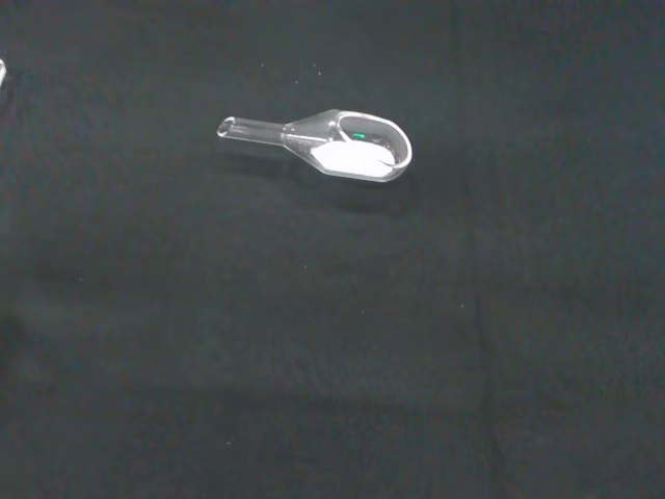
From the camera, the spot at column 543, row 224 is more distant than the spot at column 195, row 425 by 8.3 centimetres.
Between the spot at column 308, row 44 and the spot at column 361, row 130, the one that comes first in depth is the spot at column 361, row 130.
Looking through the camera, the spot at column 46, row 192 is about 32.5 centimetres away.
